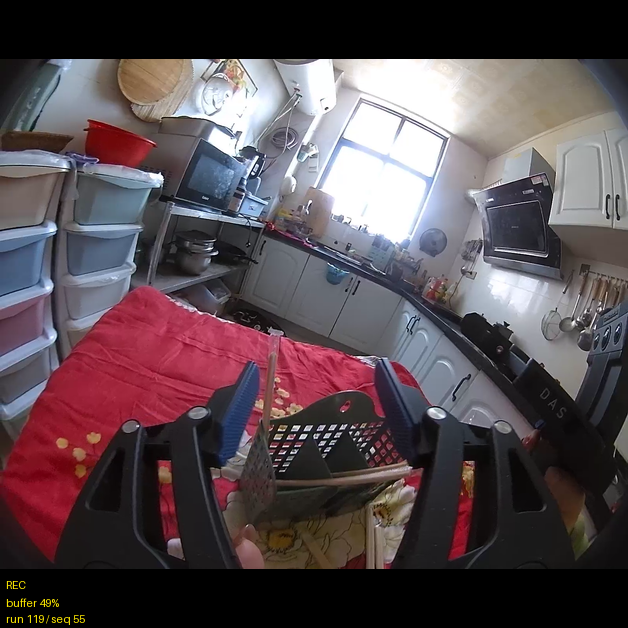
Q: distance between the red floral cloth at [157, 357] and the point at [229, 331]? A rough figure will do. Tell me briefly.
Just about 21 cm.
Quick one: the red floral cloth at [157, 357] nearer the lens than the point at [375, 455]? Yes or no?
no
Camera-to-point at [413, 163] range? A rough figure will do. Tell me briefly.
About 212 cm from the camera.
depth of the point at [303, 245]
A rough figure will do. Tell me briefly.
Roughly 181 cm from the viewpoint.
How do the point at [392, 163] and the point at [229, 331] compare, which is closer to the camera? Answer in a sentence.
The point at [229, 331] is nearer the lens.
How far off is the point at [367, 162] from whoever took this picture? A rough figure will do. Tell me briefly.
About 217 cm from the camera.
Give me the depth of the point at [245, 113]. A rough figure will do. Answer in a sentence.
The depth is 123 cm.
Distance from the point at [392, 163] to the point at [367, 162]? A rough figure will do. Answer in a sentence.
It's about 27 cm.
